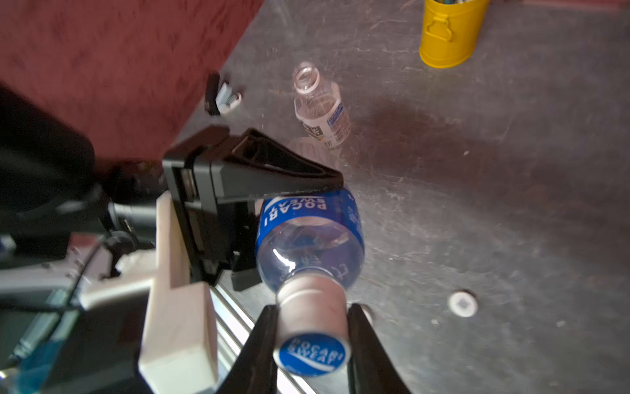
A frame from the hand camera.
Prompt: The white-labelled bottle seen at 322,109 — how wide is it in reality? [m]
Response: 0.060 metres

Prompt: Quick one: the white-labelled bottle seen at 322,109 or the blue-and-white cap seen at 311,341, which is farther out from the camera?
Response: the white-labelled bottle

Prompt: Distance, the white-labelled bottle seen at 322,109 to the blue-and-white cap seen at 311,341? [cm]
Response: 23.8 centimetres

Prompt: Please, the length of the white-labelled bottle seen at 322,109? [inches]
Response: 4.6 inches

